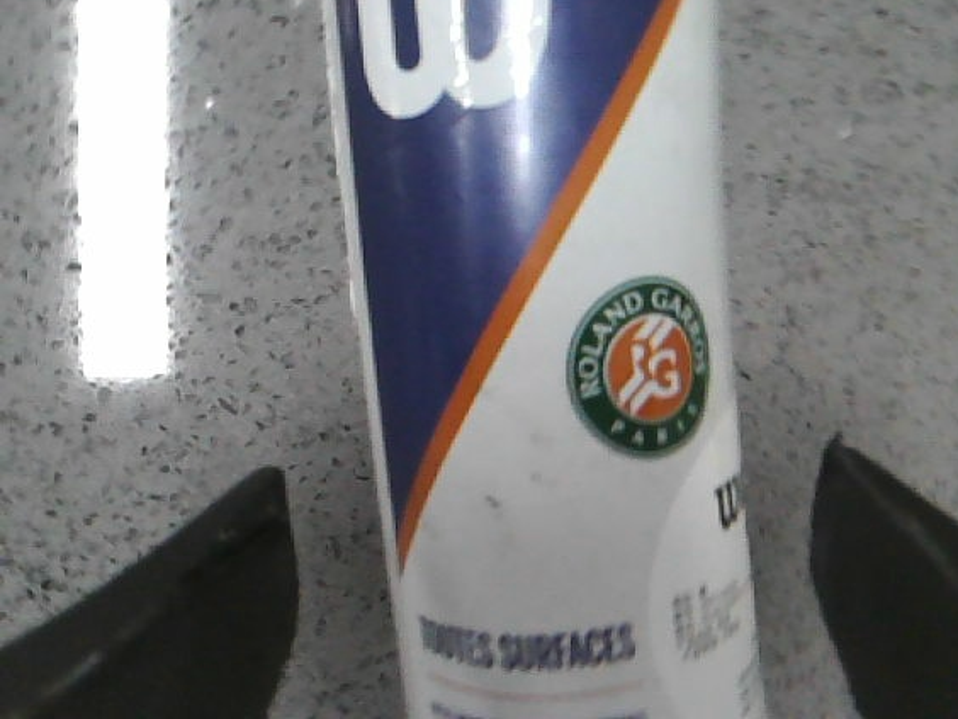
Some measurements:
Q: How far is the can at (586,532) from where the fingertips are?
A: 2.6 centimeters.
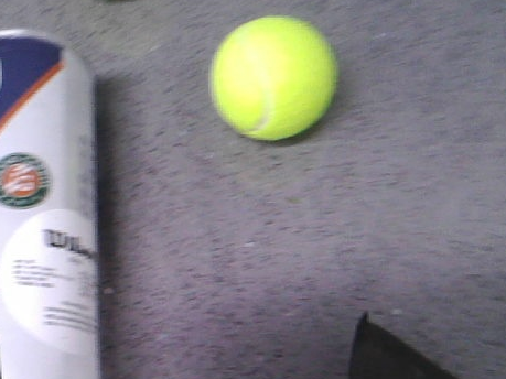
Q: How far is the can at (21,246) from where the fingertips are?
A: 13.8 centimeters.
